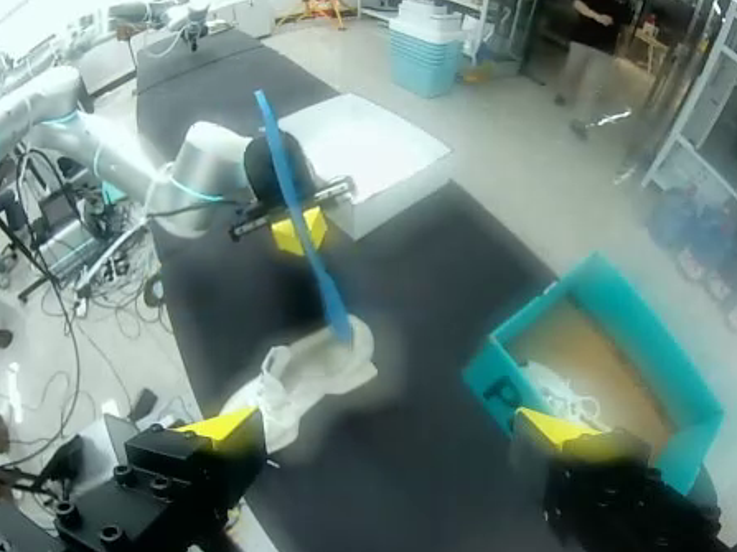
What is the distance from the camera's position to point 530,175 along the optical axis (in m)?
2.049

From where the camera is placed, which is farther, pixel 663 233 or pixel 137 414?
pixel 663 233

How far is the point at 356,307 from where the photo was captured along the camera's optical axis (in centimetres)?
61.7

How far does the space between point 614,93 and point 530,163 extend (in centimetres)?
263.0

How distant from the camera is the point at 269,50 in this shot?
4.485 feet

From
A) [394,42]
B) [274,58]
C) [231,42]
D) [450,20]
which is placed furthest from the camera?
[394,42]

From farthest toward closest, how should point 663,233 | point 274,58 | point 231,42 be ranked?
point 663,233 → point 231,42 → point 274,58

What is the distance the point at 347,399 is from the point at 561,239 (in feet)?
5.607

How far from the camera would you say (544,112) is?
8.384 feet

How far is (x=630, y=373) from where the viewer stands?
51.2cm

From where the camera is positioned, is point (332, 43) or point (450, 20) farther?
point (332, 43)

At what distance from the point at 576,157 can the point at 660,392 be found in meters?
2.322

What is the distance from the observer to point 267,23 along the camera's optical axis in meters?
3.561

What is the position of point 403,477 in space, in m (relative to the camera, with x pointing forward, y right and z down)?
(0.456, 0.047, 0.300)

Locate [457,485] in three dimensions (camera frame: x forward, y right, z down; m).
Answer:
(0.445, 0.130, 0.316)

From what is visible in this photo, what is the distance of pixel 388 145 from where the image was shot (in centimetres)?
72.9

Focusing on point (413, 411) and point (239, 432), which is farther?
point (413, 411)

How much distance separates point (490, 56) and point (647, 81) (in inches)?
142.27

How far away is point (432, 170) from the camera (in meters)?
0.715

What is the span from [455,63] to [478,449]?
280.7 centimetres

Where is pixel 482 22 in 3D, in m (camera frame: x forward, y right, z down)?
(2.547, 1.029, -2.448)

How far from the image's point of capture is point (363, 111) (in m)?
0.812

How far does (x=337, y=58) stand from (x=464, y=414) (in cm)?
357.6
